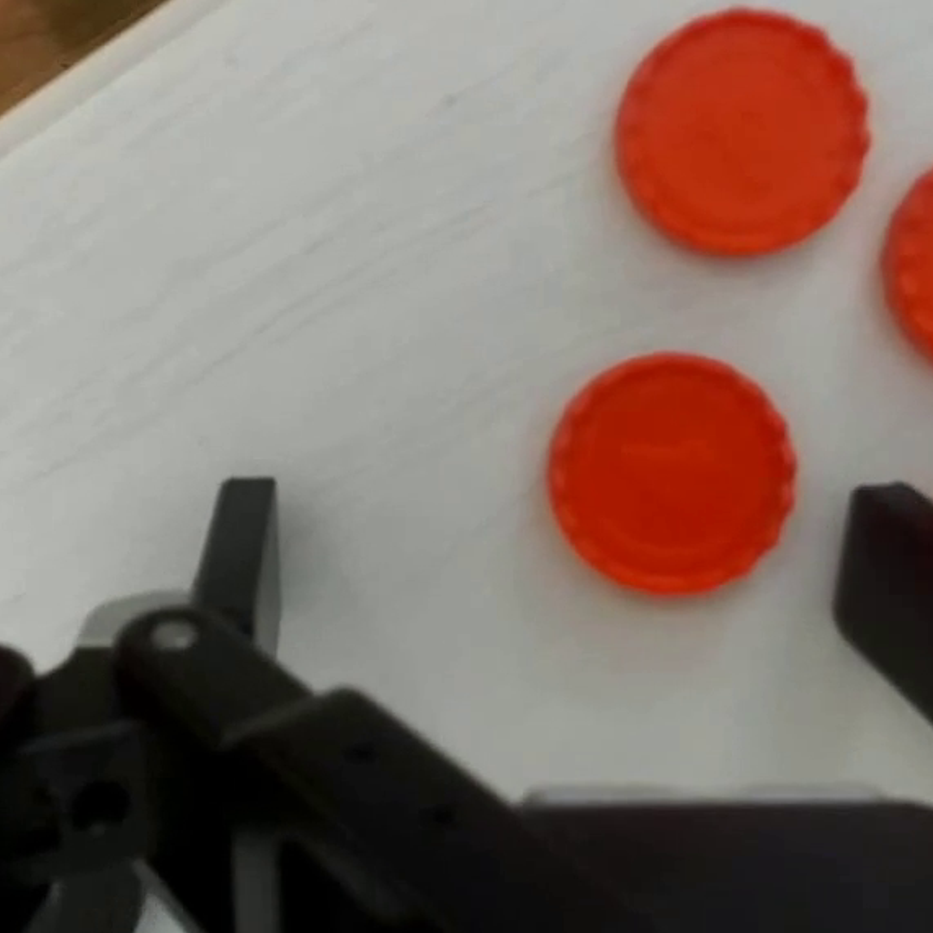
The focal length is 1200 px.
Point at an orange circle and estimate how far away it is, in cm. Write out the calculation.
Location: (670, 443)
Endpoints: (548, 473), (794, 473)
Apparent size = 794 − 548 = 246 px
Real size ≈ 3.2 cm
Depth = focal length × real size ÷ apparent size = 1200 × 3.2 ÷ 246 = 15.6 cm
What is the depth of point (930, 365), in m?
0.16
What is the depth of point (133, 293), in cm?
16.1
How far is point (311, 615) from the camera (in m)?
0.16
